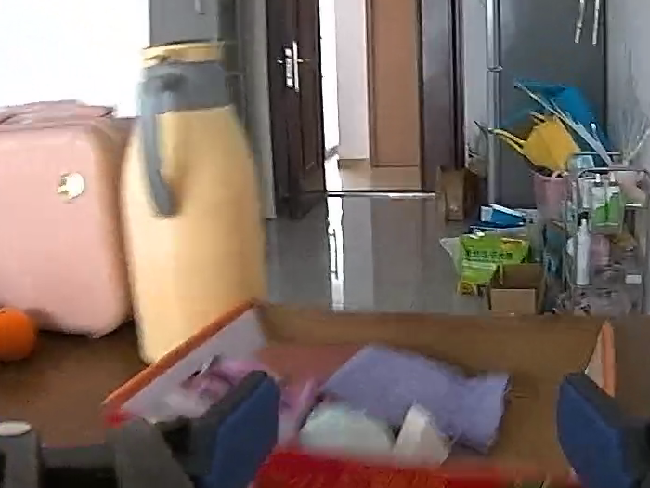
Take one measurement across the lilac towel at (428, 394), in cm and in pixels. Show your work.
Real span ≈ 13.6 cm
Endpoints: (337, 370), (502, 415)
Span in the image = √((502 − 337)² + (415 − 370)²) = 171 px
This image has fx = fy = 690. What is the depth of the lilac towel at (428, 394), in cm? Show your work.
Distance from the camera = focal length × real span ÷ span in the image = 690 × 13.6 ÷ 171 = 54.9 cm
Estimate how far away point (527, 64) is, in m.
3.138
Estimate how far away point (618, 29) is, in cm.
274.5
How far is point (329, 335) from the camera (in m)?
0.626
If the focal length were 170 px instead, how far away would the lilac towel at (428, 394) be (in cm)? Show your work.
Distance from the camera = focal length × real span ÷ span in the image = 170 × 13.6 ÷ 171 = 13.5 cm
